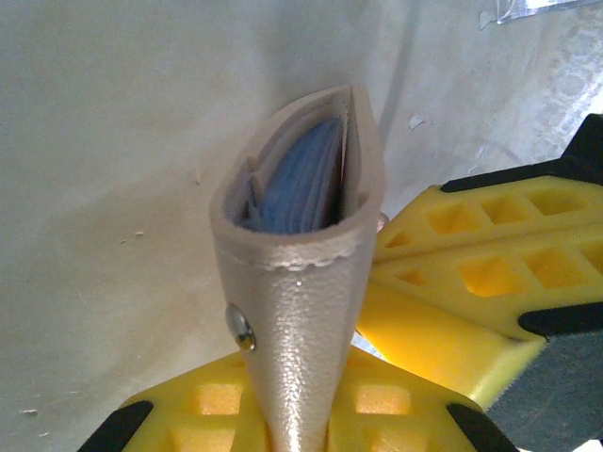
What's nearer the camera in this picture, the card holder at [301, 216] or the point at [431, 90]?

The card holder at [301, 216]

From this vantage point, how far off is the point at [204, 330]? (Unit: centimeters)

10.5 cm

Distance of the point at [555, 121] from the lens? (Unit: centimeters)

30.0 cm

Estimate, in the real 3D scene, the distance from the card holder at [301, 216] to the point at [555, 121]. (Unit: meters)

0.322 m

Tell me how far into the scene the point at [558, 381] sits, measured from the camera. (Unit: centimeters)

7.4 cm

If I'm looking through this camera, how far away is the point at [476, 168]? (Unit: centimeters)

20.9 cm

